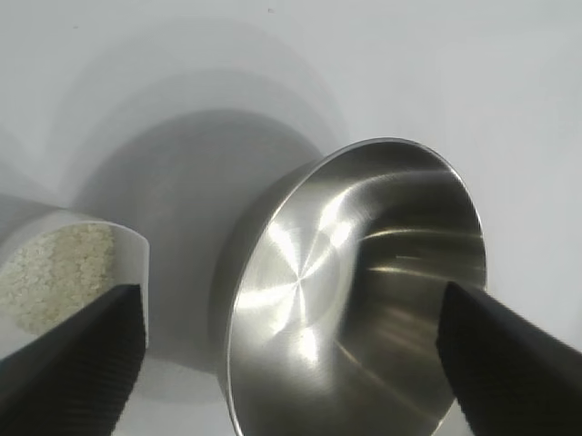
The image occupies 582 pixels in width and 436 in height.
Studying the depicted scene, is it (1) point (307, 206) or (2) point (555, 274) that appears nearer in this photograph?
(1) point (307, 206)

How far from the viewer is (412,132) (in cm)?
43.5

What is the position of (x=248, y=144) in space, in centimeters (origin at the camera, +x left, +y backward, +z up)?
(3.5, -34.6, 4.5)

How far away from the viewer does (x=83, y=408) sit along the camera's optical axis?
0.091 meters

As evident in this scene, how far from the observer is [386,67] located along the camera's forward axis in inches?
16.27

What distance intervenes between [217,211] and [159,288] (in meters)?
0.066

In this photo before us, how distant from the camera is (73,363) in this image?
8.6 centimetres

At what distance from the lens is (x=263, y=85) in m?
0.348

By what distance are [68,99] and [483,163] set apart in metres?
0.391

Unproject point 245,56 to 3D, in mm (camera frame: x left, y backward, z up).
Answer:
(37, -337, 107)

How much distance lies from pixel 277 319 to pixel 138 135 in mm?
163

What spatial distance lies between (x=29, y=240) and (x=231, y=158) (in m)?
0.143

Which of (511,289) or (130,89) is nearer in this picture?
(130,89)

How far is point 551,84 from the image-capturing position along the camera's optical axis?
1.826ft

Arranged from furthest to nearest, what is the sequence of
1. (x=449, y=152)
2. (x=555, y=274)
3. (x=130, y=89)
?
(x=555, y=274) > (x=449, y=152) > (x=130, y=89)

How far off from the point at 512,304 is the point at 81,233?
478mm

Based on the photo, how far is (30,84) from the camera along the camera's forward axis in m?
0.262

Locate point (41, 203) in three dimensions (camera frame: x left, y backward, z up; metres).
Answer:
(0.146, -0.270, 0.002)

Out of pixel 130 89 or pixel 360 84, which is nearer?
pixel 130 89

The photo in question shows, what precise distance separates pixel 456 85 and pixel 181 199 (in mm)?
297

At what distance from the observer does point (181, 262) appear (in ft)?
1.064

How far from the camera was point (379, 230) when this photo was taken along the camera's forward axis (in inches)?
14.30

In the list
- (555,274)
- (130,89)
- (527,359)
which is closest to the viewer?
(527,359)
